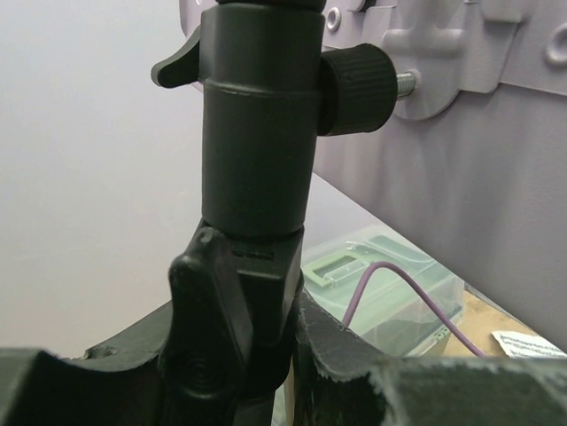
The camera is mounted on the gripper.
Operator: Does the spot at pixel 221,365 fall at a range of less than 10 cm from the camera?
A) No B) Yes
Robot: B) Yes
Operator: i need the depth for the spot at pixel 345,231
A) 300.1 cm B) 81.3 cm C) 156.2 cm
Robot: B) 81.3 cm
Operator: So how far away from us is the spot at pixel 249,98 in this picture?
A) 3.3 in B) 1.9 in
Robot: A) 3.3 in
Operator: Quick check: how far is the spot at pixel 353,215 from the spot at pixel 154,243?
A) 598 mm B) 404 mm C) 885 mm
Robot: B) 404 mm
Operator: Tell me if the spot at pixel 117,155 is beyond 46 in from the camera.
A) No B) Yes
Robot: A) No
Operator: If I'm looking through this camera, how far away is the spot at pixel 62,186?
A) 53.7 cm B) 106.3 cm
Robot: A) 53.7 cm
